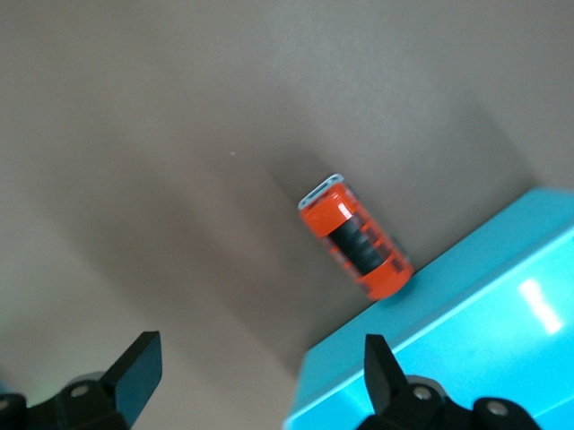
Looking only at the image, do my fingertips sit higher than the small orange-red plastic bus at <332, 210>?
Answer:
no
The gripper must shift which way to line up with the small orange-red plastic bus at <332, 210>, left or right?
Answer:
right
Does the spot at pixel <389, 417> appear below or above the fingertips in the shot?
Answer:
below
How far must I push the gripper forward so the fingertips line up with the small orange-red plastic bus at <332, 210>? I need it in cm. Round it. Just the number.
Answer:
14
